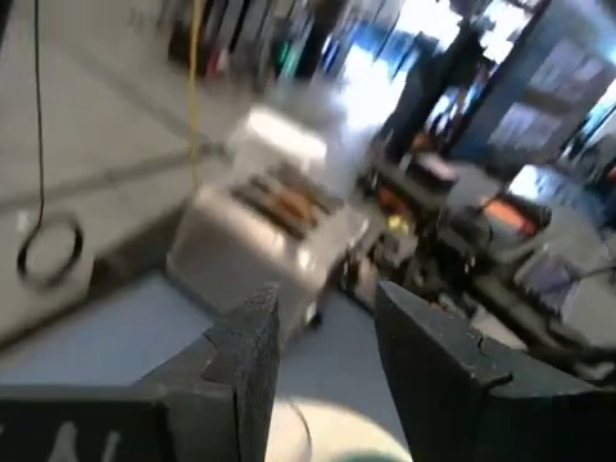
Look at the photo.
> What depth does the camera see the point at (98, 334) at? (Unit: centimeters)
56.6 cm
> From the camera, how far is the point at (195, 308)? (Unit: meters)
0.688 m
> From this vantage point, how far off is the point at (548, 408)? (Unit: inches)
2.1 in
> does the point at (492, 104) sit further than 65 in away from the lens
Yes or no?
No
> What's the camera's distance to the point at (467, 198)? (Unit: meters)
1.237 m
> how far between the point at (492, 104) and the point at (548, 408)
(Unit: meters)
1.144 m
